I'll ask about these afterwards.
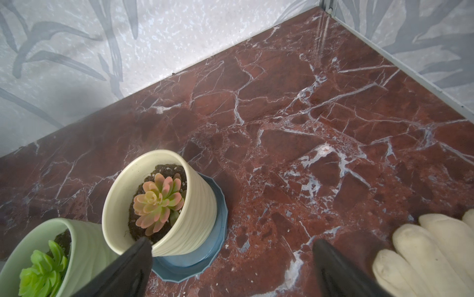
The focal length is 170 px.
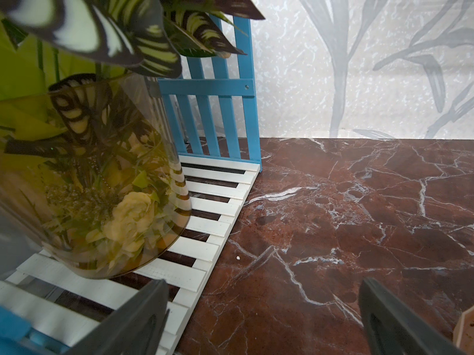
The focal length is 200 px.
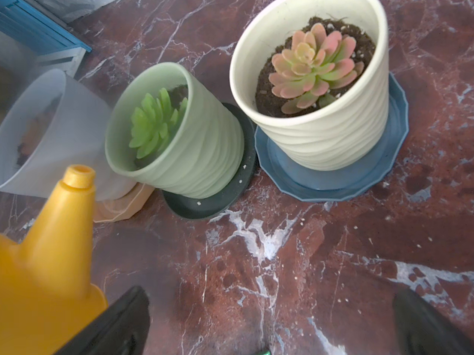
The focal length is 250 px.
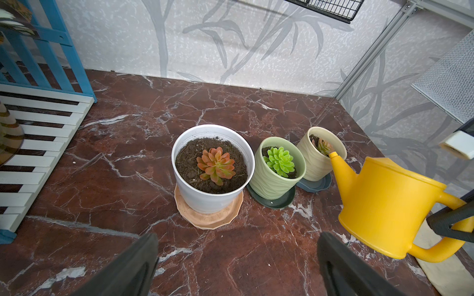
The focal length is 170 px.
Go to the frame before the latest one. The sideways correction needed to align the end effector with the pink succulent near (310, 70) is 0.026 meters right.
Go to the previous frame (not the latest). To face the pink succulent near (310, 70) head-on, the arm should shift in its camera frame up.
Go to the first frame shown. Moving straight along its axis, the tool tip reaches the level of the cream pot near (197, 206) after 0.071 meters.
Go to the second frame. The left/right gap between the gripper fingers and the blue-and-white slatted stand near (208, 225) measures 0.065 meters left.
